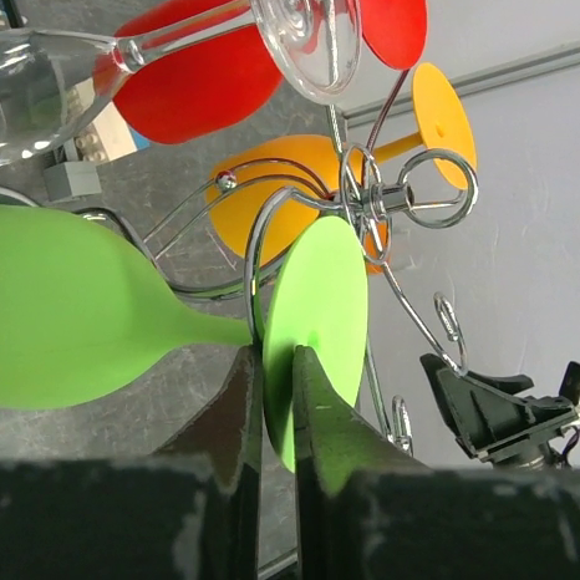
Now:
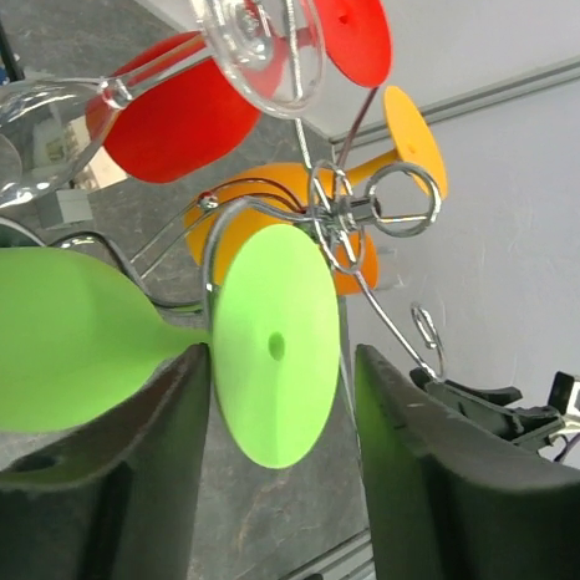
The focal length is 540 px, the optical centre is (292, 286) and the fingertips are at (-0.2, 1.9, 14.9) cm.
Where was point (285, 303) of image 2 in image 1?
[329, 301]
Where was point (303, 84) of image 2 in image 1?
[339, 64]
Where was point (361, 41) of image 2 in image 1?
[397, 18]
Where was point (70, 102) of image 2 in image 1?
[76, 63]
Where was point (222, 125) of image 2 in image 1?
[241, 98]
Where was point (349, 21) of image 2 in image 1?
out of view
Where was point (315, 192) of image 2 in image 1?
[346, 178]
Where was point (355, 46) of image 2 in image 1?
[390, 23]
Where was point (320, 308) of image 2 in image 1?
[355, 307]
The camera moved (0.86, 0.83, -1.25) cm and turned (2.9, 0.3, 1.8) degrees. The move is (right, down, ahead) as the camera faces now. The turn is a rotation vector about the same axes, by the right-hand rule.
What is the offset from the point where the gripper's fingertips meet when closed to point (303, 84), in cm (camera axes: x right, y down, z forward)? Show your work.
Same point in image 1: (339, 64)
Lens distortion: small
With the camera's turn undone = (339, 64) rotated by (-2.9, -0.3, -1.8) degrees = (329, 94)
Shift in x = 329 - 303 = 26 px
Pixels from centre = 329 - 292 = 37 px
Depth = (focal length * move right - pixels from centre * move ahead) / shift = (540 * 0.86 - 37 * (-1.25)) / 26 = (464.4 - (-46.25)) / 26 = 510.65 / 26 = 19.6 cm
Right of the camera = (x - centre x) * depth / focal length = (303 - 292) * 19.6 / 540 = 0.4 cm
Down from the camera = (y - centre y) * depth / focal length = (84 - 286) * 19.6 / 540 = -7.3 cm
Offset = (right, down, depth) - fingertips = (0.4, -7.3, 19.6) - (-0.2, 1.9, 14.9) = (0.6, -9.2, 4.7) cm
If I closed now, would that point be between the fingertips? no
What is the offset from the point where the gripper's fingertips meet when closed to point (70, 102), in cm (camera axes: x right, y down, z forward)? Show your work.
Same point in image 1: (76, 63)
Lens distortion: small
With the camera's turn undone = (76, 63) rotated by (-2.9, -0.3, -1.8) degrees = (70, 101)
Shift in y = 101 - 102 = -1 px, too small to triangulate
Depth ~ 22.8 cm
Right of the camera ~ -9.5 cm
Down from the camera ~ -7.9 cm
Offset = (right, down, depth) - fingertips = (-9.5, -7.9, 22.8) - (-0.2, 1.9, 14.9) = (-9.3, -9.8, 7.9) cm
If I closed now, would that point be between the fingertips? no
